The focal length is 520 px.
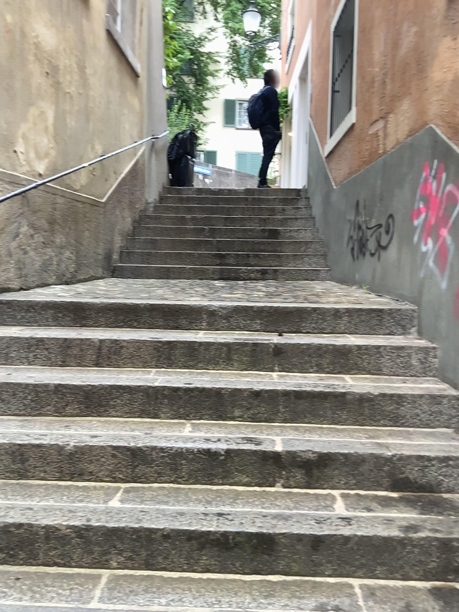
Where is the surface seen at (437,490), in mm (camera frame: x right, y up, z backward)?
(788, -702, -1970)

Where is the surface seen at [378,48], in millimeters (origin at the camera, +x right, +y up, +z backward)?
(1015, 1757, -3505)

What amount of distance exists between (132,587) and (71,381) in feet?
3.24

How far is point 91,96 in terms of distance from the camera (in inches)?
186

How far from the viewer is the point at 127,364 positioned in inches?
101

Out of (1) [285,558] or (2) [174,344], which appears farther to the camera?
(2) [174,344]

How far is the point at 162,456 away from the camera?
6.71 ft

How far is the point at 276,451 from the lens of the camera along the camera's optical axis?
6.69 ft

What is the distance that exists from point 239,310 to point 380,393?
939mm

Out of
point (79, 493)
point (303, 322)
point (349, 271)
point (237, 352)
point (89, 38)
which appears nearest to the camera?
point (79, 493)

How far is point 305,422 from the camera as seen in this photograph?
88.2 inches

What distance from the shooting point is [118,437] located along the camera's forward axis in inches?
83.4

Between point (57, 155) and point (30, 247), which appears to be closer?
point (30, 247)

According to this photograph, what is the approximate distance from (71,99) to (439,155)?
2.97 metres

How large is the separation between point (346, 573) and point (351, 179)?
10.2ft

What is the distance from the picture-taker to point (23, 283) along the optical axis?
3478mm

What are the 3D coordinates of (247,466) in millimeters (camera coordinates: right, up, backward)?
(69, -628, -2029)

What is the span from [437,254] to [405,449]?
1174mm

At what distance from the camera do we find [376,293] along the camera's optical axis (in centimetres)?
347

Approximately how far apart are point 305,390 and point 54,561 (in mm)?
1212

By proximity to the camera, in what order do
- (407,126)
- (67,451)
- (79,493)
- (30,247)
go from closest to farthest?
(79,493) → (67,451) → (407,126) → (30,247)

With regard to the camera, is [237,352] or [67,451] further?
[237,352]

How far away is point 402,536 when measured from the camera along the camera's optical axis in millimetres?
1728
